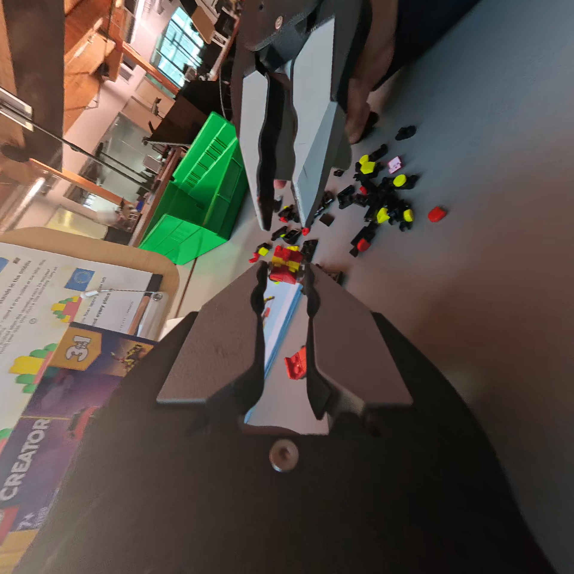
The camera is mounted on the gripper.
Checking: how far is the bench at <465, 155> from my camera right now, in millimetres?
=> About 145 millimetres.
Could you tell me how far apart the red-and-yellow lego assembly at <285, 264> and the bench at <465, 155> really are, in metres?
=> Close to 0.128 metres.
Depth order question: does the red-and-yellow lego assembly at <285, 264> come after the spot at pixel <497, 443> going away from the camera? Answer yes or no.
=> yes
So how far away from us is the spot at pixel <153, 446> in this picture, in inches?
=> The depth is 2.1 inches.
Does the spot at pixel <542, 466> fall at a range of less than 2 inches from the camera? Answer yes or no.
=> no
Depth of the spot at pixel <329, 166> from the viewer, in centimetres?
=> The camera is 13.9 centimetres from the spot at pixel <329, 166>.
